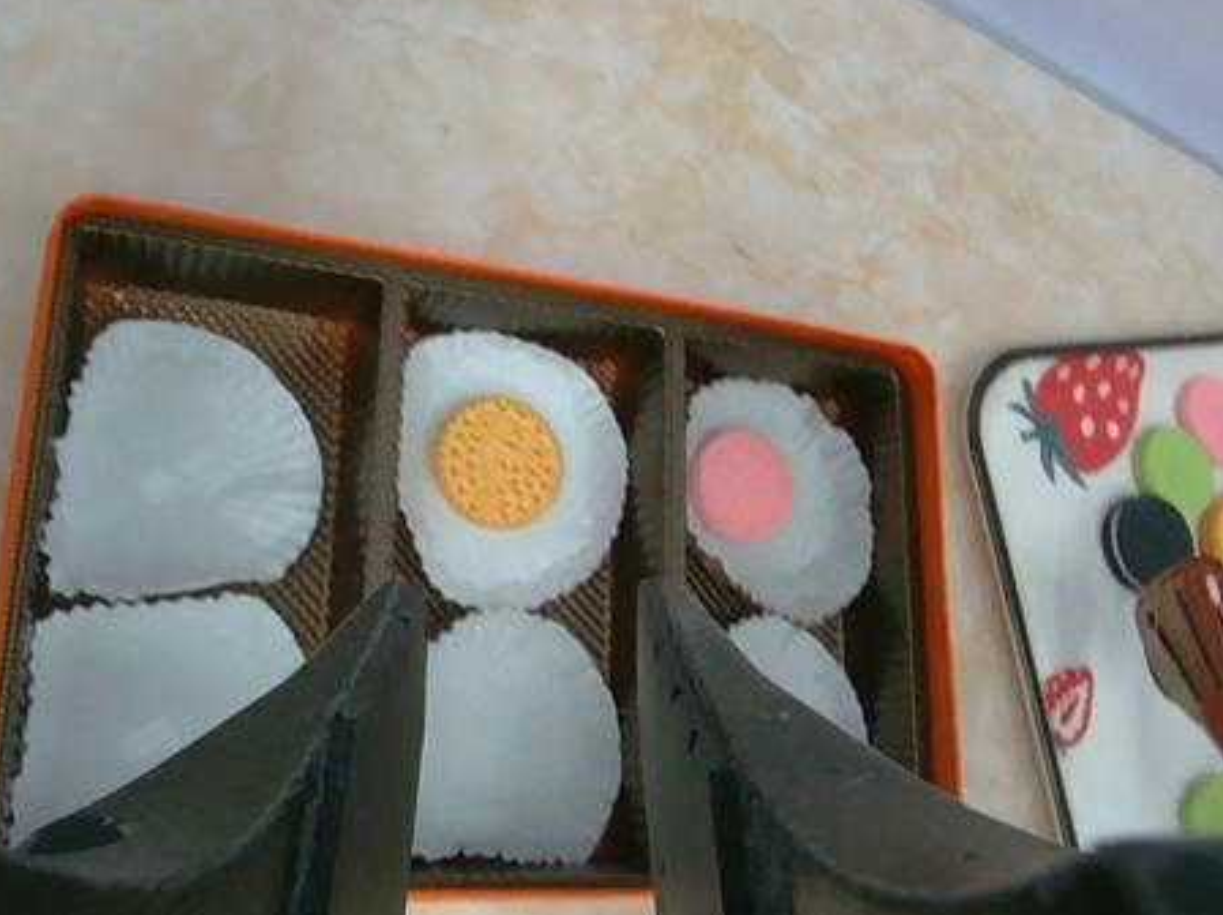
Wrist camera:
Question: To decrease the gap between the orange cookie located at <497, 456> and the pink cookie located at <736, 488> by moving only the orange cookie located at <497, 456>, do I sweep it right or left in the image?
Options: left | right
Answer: right

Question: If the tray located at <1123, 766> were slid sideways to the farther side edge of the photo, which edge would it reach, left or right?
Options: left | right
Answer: left

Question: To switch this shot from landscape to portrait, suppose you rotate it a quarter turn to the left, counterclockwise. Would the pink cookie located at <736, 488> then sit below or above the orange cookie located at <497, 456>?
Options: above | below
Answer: above

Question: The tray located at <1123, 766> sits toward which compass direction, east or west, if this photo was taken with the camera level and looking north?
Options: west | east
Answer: east

